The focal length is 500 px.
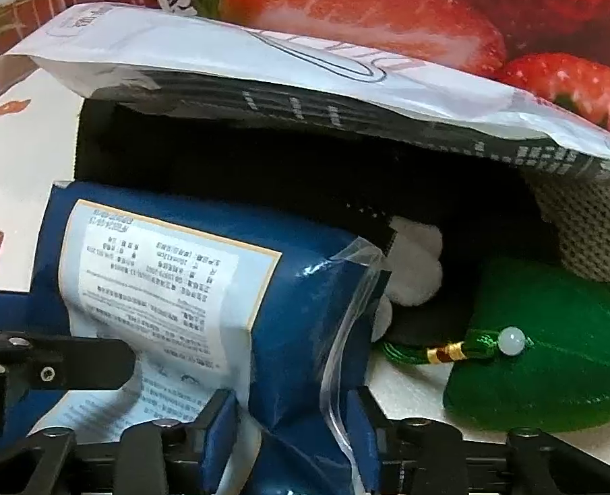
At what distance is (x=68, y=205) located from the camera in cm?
17.8

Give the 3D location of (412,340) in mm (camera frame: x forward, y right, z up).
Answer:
(172, 38, -32)

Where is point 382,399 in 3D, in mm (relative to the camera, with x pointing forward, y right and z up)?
(170, 28, -53)

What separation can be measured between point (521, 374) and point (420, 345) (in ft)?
0.151

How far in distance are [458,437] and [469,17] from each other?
185 mm

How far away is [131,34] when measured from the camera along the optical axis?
0.158 m

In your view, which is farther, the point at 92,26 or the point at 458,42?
the point at 458,42

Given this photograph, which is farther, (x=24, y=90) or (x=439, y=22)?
(x=24, y=90)

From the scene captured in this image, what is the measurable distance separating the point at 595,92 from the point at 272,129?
0.151 meters

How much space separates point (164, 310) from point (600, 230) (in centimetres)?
16.1

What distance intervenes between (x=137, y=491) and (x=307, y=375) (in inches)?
2.88

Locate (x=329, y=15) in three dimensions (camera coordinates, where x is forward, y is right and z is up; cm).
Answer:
(23.2, 1.2, 11.6)

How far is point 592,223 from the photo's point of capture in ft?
0.561

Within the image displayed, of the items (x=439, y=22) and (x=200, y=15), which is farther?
(x=200, y=15)

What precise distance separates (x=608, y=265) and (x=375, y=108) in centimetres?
11.3

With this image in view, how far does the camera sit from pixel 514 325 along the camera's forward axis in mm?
134

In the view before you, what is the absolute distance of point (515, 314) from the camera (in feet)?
0.446

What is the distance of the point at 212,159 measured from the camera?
0.205m

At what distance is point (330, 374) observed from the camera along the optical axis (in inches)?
5.61

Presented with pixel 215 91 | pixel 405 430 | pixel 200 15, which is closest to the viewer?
pixel 405 430

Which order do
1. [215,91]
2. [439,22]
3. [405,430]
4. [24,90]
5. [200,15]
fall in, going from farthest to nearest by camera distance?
[24,90]
[200,15]
[439,22]
[215,91]
[405,430]

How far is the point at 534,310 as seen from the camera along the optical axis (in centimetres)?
13.4

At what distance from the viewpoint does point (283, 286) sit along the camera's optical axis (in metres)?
0.139
